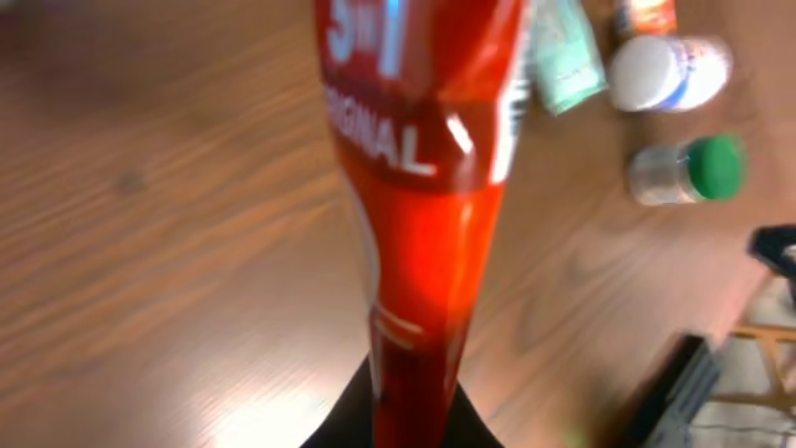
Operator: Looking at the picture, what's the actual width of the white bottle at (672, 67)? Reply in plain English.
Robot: It measures about 2.9 inches.
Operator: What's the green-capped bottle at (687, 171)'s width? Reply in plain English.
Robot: The green-capped bottle at (687, 171): about 2.5 inches.
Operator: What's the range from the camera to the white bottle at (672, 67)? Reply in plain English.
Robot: Approximately 15.7 inches.
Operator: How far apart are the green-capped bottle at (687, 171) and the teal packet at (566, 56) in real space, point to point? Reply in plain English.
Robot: Around 6.7 inches.
